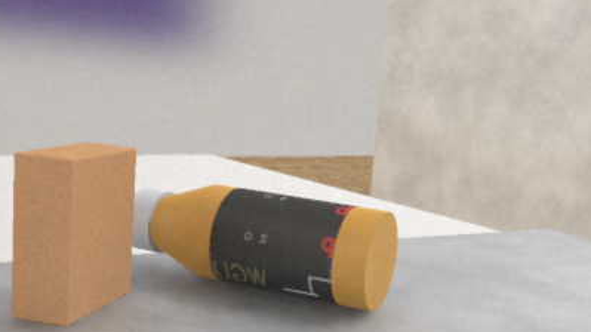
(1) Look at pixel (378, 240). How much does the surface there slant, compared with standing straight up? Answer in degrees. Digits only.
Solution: 2
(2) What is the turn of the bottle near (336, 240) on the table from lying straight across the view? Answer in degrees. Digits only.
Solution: 25
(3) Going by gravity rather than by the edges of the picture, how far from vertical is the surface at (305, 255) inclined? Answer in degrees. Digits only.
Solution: 6
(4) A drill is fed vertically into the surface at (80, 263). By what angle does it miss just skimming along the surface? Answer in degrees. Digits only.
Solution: 0
